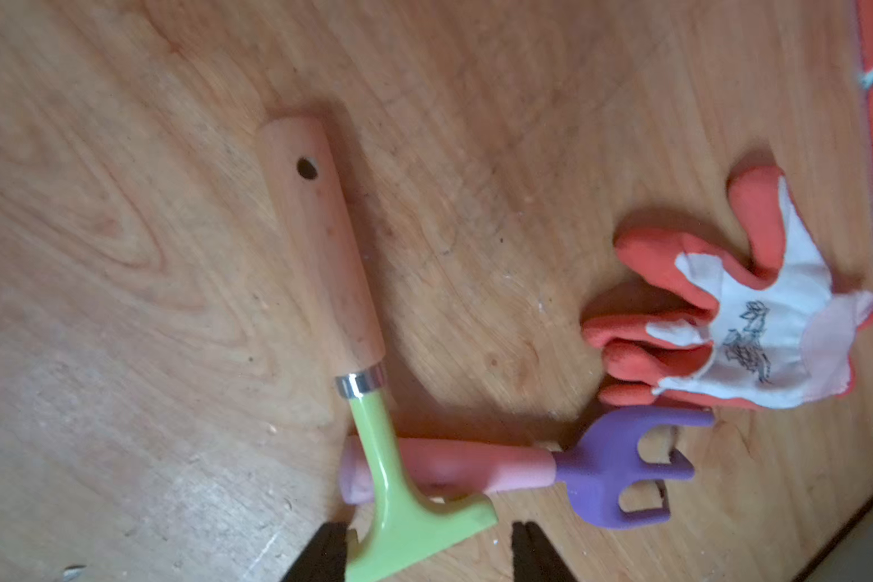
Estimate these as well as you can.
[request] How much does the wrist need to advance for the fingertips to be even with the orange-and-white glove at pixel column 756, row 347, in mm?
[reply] 129 mm.
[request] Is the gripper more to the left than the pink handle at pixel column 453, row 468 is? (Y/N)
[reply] Y.
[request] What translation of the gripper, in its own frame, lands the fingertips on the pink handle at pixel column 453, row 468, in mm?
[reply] Right: 13 mm / down: 39 mm / forward: 59 mm.
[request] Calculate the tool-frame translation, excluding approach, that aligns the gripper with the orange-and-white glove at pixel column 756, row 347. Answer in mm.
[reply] Right: 194 mm / down: 22 mm.
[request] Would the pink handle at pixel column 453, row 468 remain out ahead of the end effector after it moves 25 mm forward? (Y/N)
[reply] Y.
